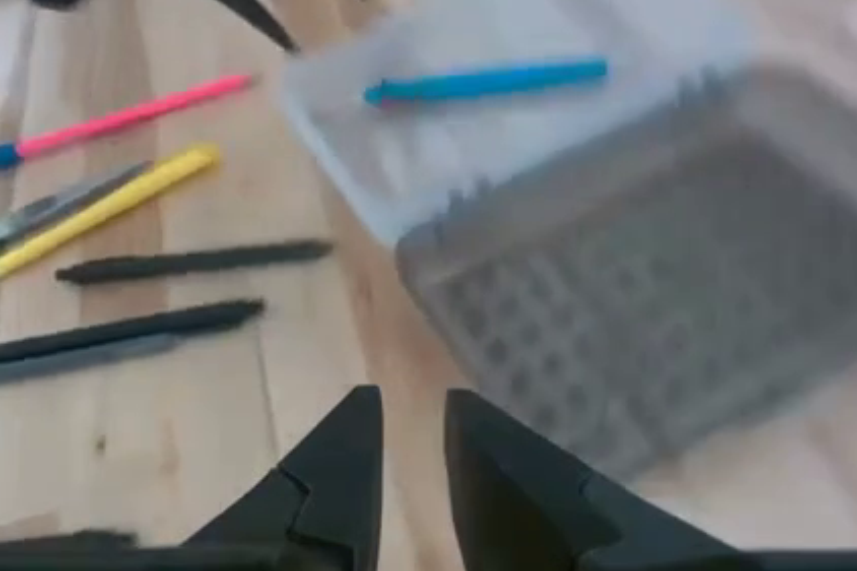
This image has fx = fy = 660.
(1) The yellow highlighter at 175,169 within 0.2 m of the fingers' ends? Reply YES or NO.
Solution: NO
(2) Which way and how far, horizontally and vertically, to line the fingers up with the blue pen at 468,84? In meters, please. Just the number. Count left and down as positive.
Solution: (-0.055, -0.039)
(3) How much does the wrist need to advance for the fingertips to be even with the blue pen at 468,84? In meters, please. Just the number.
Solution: 0.295
